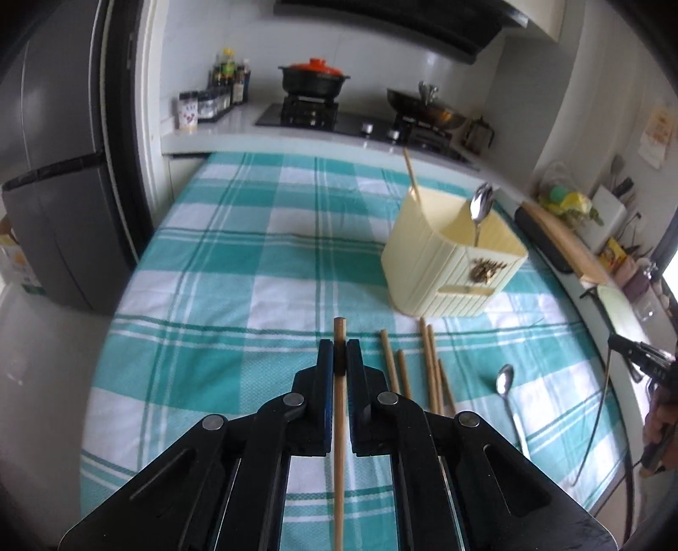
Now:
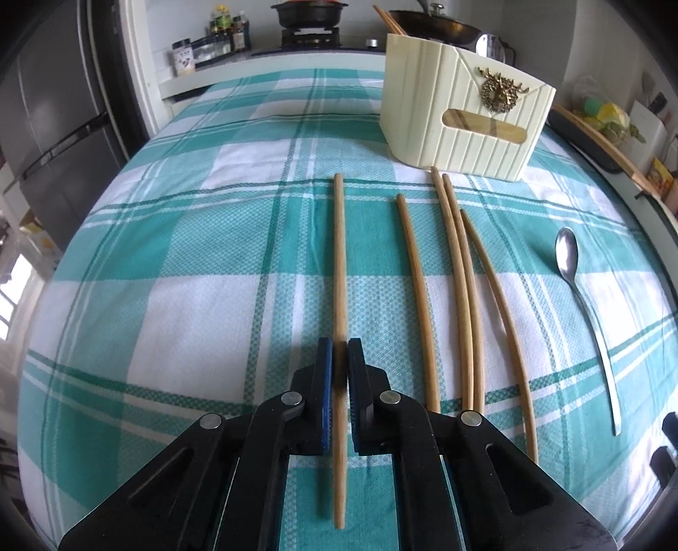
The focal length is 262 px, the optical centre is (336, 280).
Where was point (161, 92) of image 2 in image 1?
[162, 146]
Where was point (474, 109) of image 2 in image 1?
[462, 282]
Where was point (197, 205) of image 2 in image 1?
[252, 348]
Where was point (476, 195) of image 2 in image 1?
[448, 340]
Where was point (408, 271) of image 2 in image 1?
hidden
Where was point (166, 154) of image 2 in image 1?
[194, 263]
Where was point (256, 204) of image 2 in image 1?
[305, 358]
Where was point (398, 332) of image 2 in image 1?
hidden
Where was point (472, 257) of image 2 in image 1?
[442, 394]
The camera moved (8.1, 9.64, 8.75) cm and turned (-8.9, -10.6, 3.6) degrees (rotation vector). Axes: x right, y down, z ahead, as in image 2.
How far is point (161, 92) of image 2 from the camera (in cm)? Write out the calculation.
Same point in image 1: (162, 146)
Lens distortion: too large to triangulate
Depth ~ 44.4 cm
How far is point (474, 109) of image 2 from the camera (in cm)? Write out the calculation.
Same point in image 1: (462, 282)
Lens distortion: too large to triangulate
Depth ~ 16.6 cm
